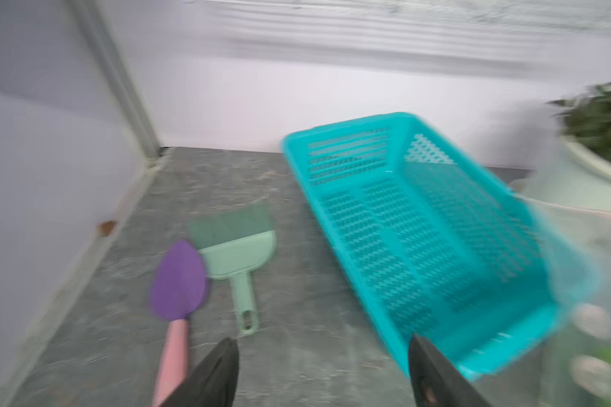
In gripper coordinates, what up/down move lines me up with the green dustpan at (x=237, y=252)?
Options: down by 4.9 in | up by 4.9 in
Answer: down by 4.9 in
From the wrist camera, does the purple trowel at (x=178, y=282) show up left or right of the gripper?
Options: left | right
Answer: left
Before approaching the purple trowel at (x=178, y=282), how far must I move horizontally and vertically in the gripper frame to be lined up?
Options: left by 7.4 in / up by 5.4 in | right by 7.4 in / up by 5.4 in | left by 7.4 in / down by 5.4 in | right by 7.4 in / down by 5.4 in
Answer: left by 7.4 in / down by 5.4 in
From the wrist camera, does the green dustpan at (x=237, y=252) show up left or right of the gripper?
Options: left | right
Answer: left
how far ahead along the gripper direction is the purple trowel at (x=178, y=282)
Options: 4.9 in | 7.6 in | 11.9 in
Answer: 7.6 in
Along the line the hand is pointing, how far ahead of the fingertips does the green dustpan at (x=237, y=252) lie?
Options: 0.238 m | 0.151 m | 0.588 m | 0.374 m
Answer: 0.238 m
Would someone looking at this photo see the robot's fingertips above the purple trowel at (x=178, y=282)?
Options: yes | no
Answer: no
